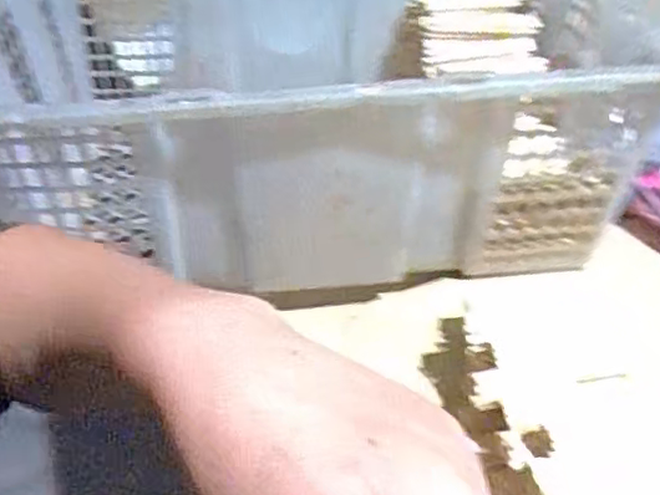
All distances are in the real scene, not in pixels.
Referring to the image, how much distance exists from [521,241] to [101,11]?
48.4 centimetres

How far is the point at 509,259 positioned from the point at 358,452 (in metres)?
0.38

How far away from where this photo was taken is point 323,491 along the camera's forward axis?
0.17 metres

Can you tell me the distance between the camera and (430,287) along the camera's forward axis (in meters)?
0.55

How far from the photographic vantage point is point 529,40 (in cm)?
64.5

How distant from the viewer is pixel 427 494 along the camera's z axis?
0.18 metres

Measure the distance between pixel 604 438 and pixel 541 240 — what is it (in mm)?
188

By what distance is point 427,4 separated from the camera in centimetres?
68.3

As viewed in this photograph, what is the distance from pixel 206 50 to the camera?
857 mm

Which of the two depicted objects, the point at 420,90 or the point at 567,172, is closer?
the point at 420,90

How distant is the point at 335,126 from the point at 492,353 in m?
0.17

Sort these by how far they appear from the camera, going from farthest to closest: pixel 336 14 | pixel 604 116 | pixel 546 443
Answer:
1. pixel 336 14
2. pixel 604 116
3. pixel 546 443

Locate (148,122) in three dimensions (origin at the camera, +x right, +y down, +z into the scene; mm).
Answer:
(-105, -71, 408)

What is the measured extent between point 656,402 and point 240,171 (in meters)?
0.28

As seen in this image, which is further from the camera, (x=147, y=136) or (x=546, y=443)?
(x=147, y=136)

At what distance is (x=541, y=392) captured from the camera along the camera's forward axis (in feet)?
1.31

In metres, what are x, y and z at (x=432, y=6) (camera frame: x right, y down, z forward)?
(0.095, -0.222, 0.677)

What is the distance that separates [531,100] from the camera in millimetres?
435

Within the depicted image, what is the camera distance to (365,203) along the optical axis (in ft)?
1.58

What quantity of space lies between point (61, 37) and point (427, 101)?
0.40 m

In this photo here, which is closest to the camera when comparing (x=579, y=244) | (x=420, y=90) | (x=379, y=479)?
(x=379, y=479)

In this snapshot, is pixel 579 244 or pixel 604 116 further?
pixel 579 244

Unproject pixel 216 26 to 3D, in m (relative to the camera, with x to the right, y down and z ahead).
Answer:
(-0.129, -0.247, 0.814)
